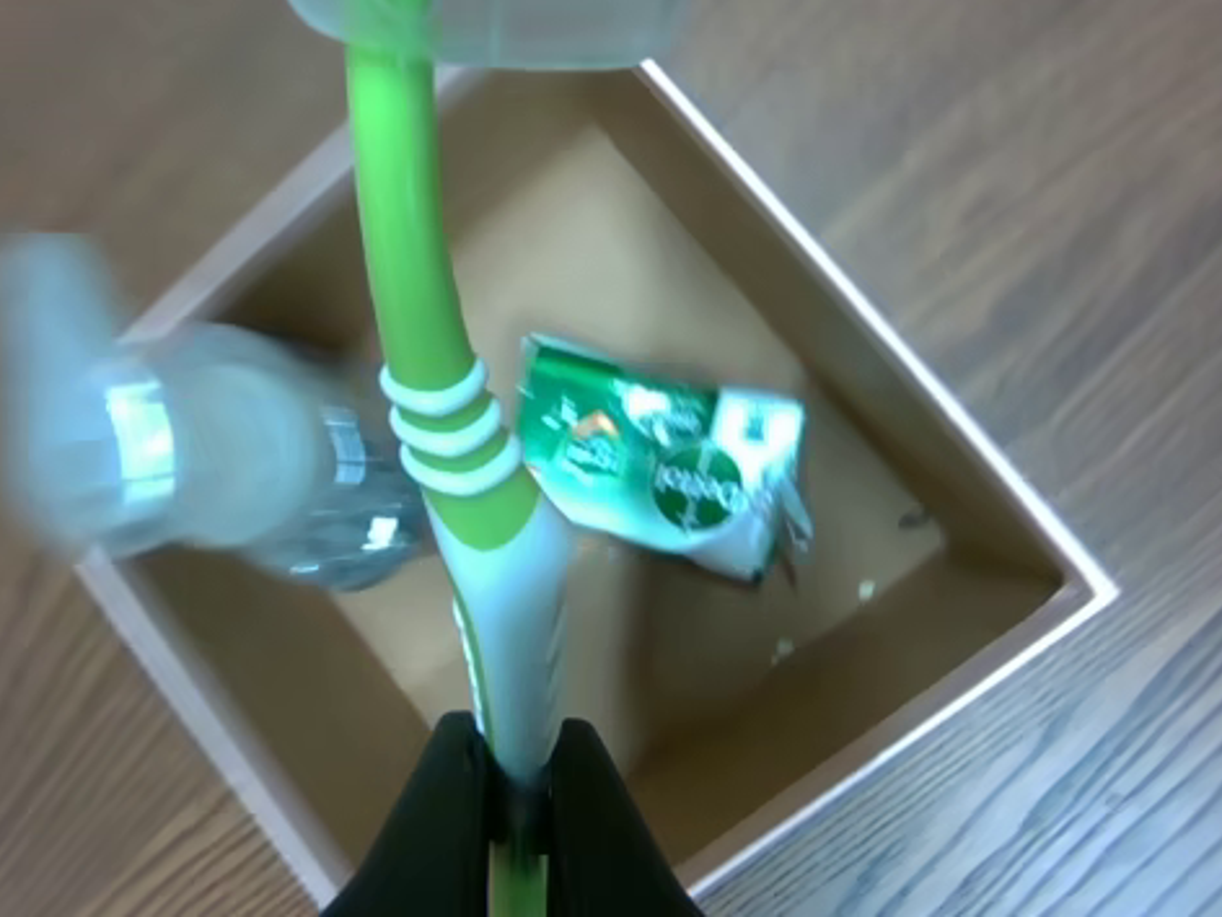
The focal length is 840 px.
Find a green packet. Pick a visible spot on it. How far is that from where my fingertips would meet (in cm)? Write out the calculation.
Where the fingertips would meet: pixel (520, 751), depth ~ 9.5 cm
Green packet: pixel (661, 454), depth ~ 25.9 cm
Ahead = object depth - fingertip depth = 25.9 - 9.5 = 16.4 cm
Right of the fingertips ~ 4.2 cm
Down from the fingertips ~ -3.3 cm
Distance = sqrt(ahead**2 + right**2 + down**2) = sqrt(16.4**2 + 4.2**2 + (-3.3)**2) = 17.2 cm
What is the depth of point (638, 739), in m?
0.29
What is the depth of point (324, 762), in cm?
23.3
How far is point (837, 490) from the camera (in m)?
0.28
